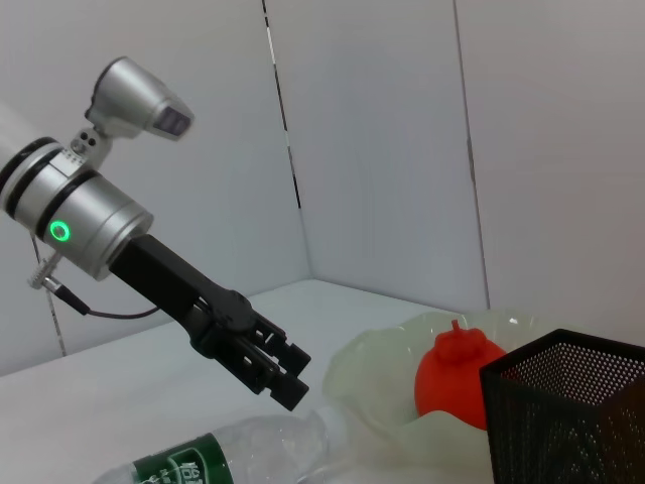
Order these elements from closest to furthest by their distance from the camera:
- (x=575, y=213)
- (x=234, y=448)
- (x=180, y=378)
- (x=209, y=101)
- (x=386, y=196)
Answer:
1. (x=234, y=448)
2. (x=575, y=213)
3. (x=180, y=378)
4. (x=386, y=196)
5. (x=209, y=101)

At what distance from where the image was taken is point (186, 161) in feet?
3.05

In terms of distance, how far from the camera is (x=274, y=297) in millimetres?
970

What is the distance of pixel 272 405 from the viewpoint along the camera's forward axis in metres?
0.59

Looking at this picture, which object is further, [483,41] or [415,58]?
[415,58]

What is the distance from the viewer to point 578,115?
56.3 centimetres

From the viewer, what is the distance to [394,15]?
2.399ft

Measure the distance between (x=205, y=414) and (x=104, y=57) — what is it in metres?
0.53

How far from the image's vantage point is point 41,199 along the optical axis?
1.345 feet

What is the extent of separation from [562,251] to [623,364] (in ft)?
0.95

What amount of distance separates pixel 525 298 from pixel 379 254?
25.4 cm

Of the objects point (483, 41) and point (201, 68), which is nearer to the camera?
point (483, 41)

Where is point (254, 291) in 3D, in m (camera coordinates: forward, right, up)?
(1.009, -0.124, -0.080)

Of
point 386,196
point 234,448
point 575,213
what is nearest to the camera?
point 234,448

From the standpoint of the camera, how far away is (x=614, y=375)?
1.140 feet

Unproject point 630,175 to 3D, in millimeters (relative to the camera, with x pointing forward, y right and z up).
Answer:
(536, 262, 59)

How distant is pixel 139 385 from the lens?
0.70 metres

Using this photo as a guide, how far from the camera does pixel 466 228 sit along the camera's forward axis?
72.1cm

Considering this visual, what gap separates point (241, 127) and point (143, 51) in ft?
0.58

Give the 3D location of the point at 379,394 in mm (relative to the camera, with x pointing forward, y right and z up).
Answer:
(528, 43, -131)

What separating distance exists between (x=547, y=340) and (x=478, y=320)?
22.0cm

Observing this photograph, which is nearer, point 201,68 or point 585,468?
point 585,468

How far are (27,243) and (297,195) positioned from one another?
41.3 centimetres
